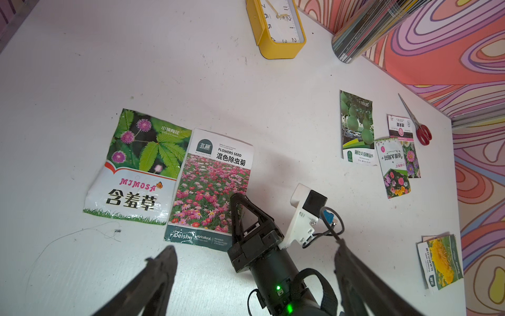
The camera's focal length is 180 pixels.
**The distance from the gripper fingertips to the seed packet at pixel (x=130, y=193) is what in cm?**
23.7

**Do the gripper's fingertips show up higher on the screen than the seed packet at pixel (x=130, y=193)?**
no

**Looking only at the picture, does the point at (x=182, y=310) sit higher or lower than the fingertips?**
lower

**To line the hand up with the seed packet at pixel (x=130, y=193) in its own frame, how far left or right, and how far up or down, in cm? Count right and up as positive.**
-17.6, -7.2

